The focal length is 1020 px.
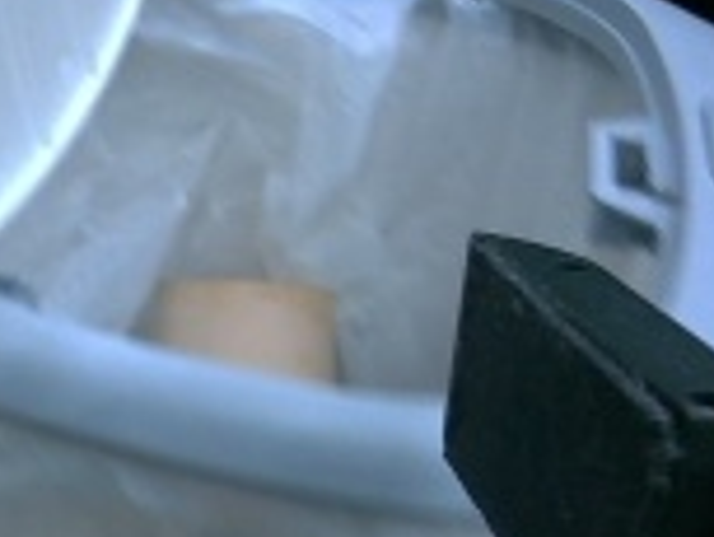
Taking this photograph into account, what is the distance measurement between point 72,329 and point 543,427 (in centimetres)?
7.4

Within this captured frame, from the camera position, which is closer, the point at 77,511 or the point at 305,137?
the point at 77,511

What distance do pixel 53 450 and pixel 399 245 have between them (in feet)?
0.553

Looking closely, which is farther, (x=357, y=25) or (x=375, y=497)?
(x=357, y=25)

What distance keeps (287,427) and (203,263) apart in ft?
0.554

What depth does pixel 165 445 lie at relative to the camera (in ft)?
0.450

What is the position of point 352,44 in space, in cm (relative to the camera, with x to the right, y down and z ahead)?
(-0.3, -5.9, 28.0)

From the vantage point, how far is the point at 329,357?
29.5 centimetres

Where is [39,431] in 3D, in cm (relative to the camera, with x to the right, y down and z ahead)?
(-4.5, 2.3, 13.8)

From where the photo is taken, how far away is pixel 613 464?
86 millimetres

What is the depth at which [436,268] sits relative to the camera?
29.4cm

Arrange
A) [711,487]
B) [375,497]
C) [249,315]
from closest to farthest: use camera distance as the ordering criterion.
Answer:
[711,487] < [375,497] < [249,315]

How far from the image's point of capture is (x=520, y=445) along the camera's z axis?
101 millimetres

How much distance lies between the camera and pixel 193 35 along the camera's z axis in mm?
277

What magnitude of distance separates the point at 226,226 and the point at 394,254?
0.161 feet

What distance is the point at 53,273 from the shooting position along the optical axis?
0.844ft

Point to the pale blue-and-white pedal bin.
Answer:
[436,357]

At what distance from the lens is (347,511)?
139 millimetres

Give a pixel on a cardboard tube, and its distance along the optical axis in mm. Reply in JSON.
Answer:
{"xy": [249, 329], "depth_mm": 286}
